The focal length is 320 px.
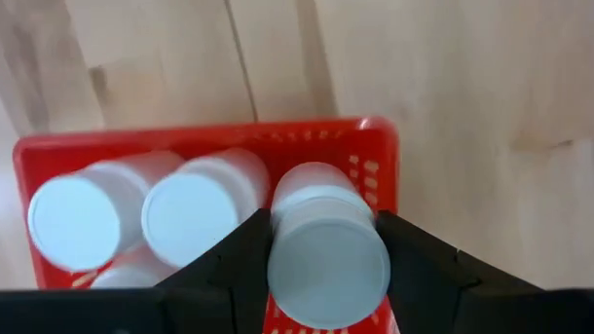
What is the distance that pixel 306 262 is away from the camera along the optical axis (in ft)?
0.302

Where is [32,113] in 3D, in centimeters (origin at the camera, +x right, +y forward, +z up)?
(-15.8, 18.6, 3.2)

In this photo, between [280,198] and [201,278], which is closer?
[201,278]

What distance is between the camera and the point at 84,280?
14.8cm

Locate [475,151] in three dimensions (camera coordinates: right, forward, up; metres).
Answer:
(0.101, 0.178, 0.009)

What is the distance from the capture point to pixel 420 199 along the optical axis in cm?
18.4

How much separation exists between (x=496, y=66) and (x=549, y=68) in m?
0.028

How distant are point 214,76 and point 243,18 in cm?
3.6

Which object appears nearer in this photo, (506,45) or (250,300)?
(250,300)

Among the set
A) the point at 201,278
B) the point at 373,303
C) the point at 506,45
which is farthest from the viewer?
the point at 506,45

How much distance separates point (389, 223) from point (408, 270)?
16 mm

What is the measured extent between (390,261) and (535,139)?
144mm

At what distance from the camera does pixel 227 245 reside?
0.076 meters

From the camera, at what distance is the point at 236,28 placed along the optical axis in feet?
0.573

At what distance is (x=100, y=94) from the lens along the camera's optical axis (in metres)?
0.183

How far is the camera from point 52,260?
0.369ft

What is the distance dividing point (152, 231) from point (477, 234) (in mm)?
175

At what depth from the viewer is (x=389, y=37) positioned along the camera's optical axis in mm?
172

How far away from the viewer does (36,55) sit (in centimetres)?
18.1

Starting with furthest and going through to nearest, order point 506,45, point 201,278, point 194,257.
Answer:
1. point 506,45
2. point 194,257
3. point 201,278

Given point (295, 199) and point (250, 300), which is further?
point (295, 199)

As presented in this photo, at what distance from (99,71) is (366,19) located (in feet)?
0.507

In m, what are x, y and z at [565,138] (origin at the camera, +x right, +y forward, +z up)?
(0.150, 0.175, 0.016)
